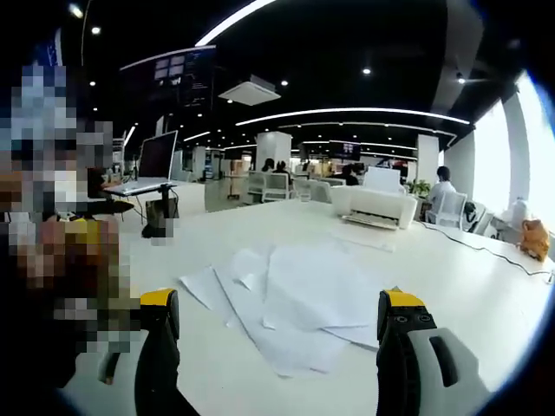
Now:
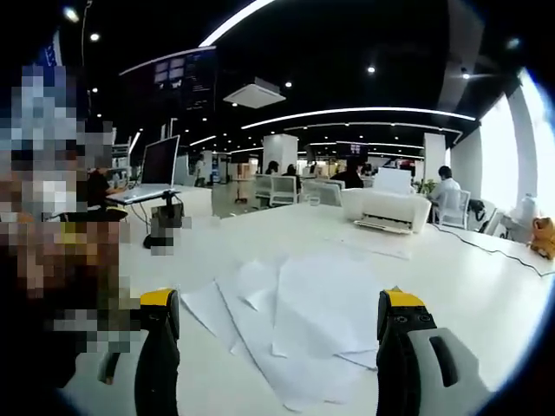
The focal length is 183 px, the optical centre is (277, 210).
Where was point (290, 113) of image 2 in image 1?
[285, 111]
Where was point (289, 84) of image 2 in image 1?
[285, 83]
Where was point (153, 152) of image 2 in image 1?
[150, 147]
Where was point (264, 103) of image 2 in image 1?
[259, 101]
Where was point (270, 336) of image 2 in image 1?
[261, 312]
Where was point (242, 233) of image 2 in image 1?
[235, 225]
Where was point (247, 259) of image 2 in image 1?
[240, 247]
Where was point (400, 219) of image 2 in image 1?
[387, 216]
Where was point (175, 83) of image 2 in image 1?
[175, 80]
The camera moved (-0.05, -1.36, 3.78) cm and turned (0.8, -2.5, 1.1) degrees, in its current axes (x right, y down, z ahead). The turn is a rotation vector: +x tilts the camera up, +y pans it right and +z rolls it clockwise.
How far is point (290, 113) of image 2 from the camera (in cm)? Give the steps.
Match in image 1: (285, 111)
Lens distortion: too large to triangulate
Depth by eye ≈ 445.7 cm
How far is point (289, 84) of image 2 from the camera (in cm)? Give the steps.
Match in image 1: (285, 83)
Lens distortion: too large to triangulate
Depth by eye ≈ 268.9 cm
